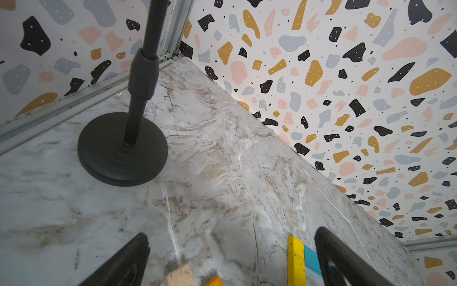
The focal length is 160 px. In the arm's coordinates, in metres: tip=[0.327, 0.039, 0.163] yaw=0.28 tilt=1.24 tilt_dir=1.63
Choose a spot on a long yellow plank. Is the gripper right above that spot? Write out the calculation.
Long yellow plank: at (295, 261)
Where the gripper would land: (157, 268)
Offset right in the image ≈ 0.241 m
Offset up in the image ≈ 0.021 m
Image right, in the arm's axes = (cos(yaw), sin(yaw)) = (cos(0.28), sin(0.28)) = (0.961, 0.276)
Image up, in the arm's axes = (-sin(yaw), cos(yaw)) = (-0.276, 0.961)
Move = offset right × image right + offset up × image up = 0.241 × (0.961, 0.276) + 0.021 × (-0.276, 0.961) = (0.226, 0.087) m
New position = tip + move = (0.327, 0.039) + (0.226, 0.087) = (0.553, 0.126) m
Distance to move = √(0.226² + 0.087²) = 0.242 m
Lined up (within 0.02 m)? 0.242 ≥ 0.02, so no
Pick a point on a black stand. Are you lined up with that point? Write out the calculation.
Black stand: at (122, 148)
Where the gripper would land: (157, 268)
Offset right in the image ≈ -0.087 m
Offset up in the image ≈ 0.122 m
Image right, in the arm's axes = (cos(yaw), sin(yaw)) = (cos(0.28), sin(0.28)) = (0.961, 0.276)
Image up, in the arm's axes = (-sin(yaw), cos(yaw)) = (-0.276, 0.961)
Move = offset right × image right + offset up × image up = -0.087 × (0.961, 0.276) + 0.122 × (-0.276, 0.961) = (-0.117, 0.093) m
New position = tip + move = (0.327, 0.039) + (-0.117, 0.093) = (0.210, 0.132) m
Distance to move = √((-0.117)² + 0.093²) = 0.149 m
Lined up (within 0.02 m)? 0.149 ≥ 0.02, so no
